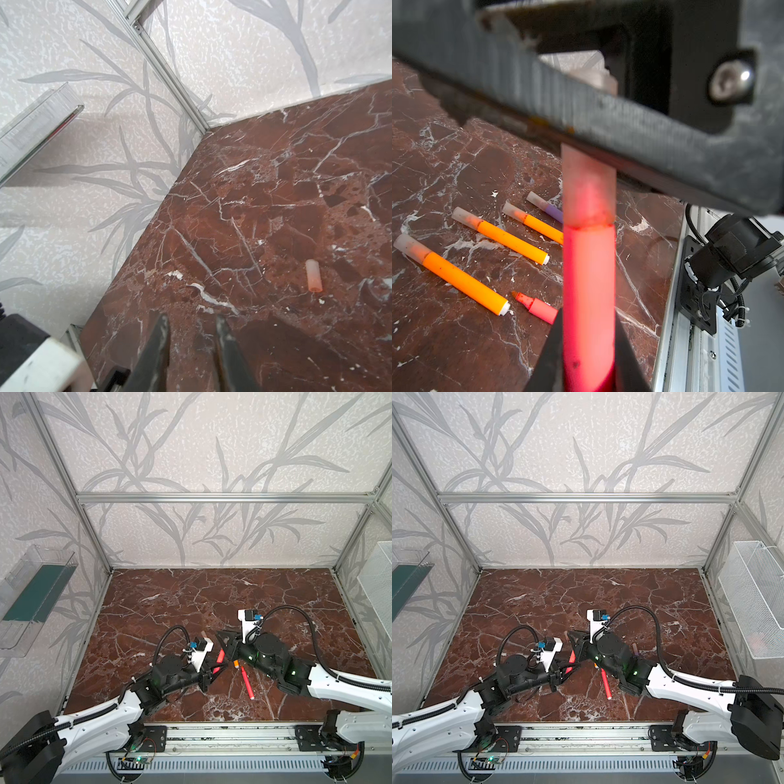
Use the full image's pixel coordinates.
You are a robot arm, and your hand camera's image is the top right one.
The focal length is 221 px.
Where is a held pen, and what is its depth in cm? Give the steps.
Position in the image: (588, 272)
Endpoints: (563, 267), (615, 267)
Apparent span = 615 − 563 = 52 px
True span ≈ 1.5 cm
Depth = focal length × true span ÷ apparent span = 221 × 1.5 ÷ 52 = 6.4 cm
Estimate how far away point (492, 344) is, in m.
0.214
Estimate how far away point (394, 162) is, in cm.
30.3
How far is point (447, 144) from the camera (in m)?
0.372
